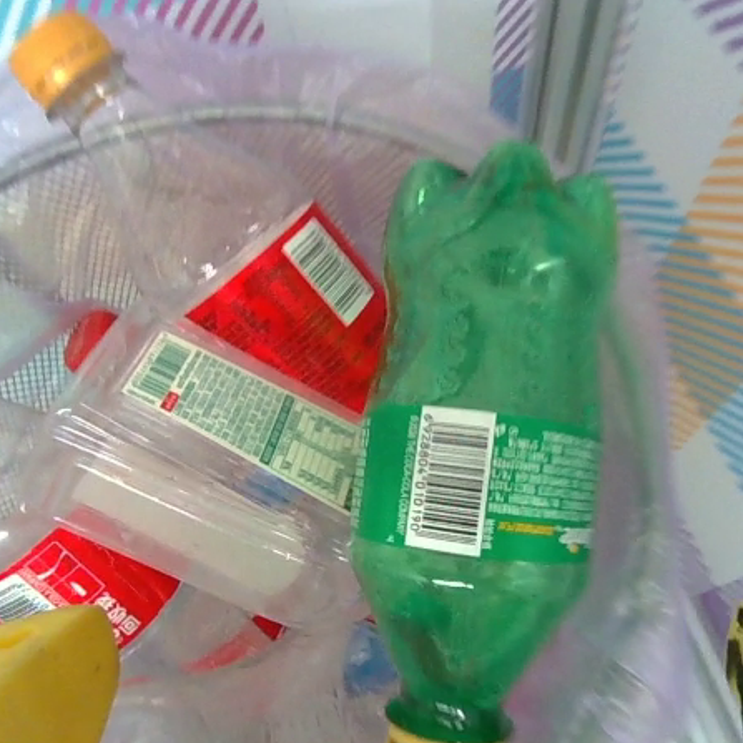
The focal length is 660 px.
Query: whats the distance gripper tips -> the green plastic bottle
Result: 5.6 centimetres
Query: how far up or down should you move the gripper, in its own frame, to line up on the orange cap?
Result: 7.7 centimetres up
Query: Say the depth of the orange cap.
Result: 19.6 centimetres
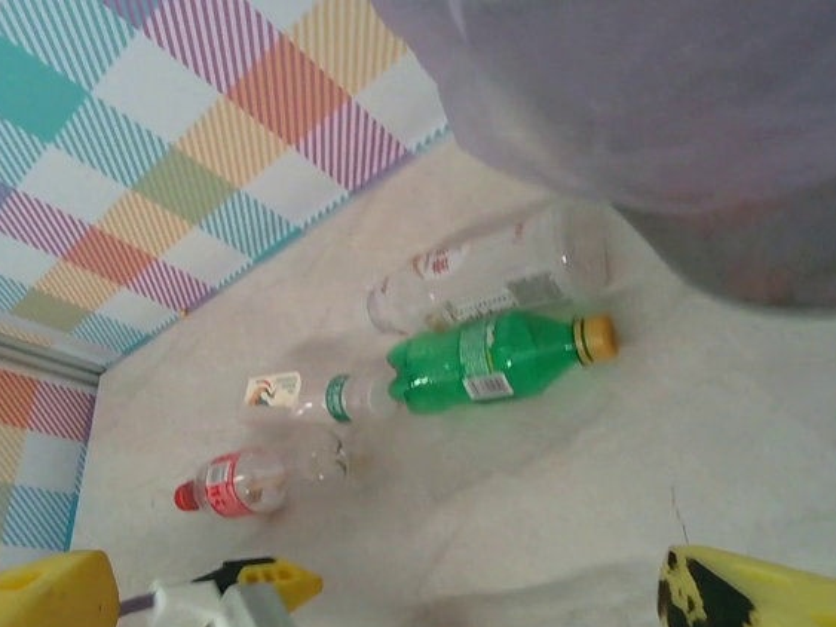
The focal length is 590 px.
Query: whats the distance gripper tips -> the green bottle near 502,357
Result: 29.9 centimetres
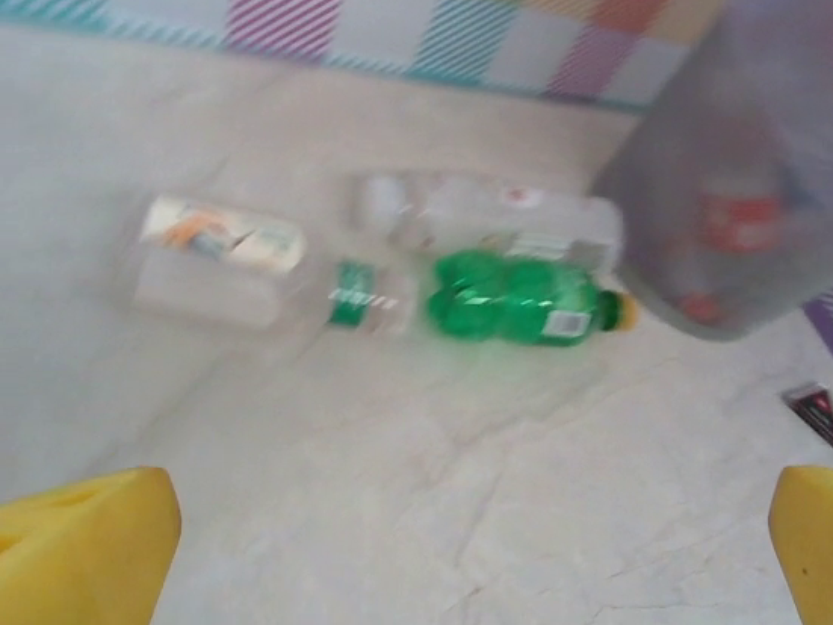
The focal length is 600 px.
Query: whats the distance gripper tips -> the red-labelled bottle near 735,221
Result: 39.4 centimetres
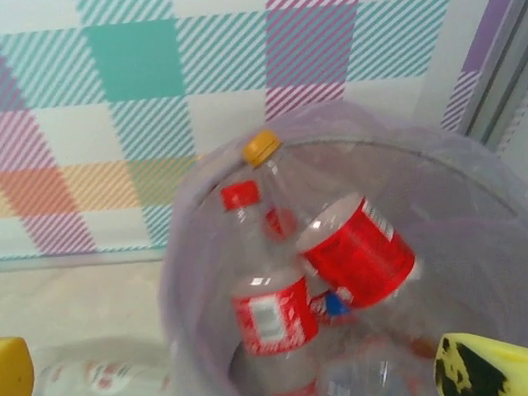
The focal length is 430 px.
Query: whats the distance gripper tips -> the bin near 182,305
Result: 18.2 centimetres
